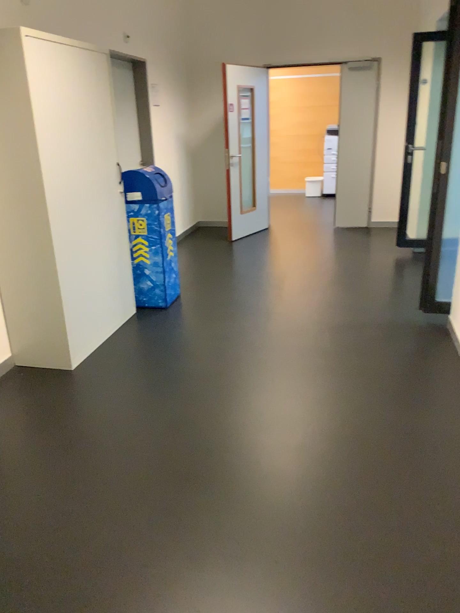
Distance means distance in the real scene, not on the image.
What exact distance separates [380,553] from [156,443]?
1099 millimetres

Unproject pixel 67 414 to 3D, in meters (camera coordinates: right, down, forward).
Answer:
(-0.85, 0.60, 2.65)

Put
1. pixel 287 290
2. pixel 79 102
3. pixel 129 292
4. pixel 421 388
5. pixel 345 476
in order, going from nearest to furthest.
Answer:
pixel 345 476 → pixel 421 388 → pixel 79 102 → pixel 129 292 → pixel 287 290

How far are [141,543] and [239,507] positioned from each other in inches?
15.5

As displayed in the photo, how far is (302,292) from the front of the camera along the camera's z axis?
4.32 m

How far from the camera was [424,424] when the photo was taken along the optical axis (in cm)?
245

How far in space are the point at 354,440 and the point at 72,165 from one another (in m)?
2.18

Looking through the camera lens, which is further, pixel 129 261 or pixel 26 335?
pixel 129 261

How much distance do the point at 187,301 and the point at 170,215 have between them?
2.36ft

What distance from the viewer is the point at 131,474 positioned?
2180 millimetres

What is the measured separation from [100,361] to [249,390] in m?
1.02

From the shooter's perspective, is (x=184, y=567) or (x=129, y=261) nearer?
(x=184, y=567)

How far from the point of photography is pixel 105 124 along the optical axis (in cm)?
330

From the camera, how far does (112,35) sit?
14.4ft

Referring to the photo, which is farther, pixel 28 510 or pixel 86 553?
pixel 28 510

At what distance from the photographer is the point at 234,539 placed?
1828mm

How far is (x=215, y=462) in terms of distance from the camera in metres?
2.24

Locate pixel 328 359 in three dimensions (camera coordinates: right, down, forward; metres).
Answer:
(0.61, 0.37, 3.14)

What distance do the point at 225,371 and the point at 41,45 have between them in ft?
6.66

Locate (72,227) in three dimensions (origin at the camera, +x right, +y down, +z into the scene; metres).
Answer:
(-0.94, -0.43, 3.03)

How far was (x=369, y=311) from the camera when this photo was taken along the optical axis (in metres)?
3.84

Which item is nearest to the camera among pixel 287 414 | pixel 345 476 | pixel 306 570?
pixel 306 570

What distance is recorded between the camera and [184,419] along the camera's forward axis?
2570 millimetres
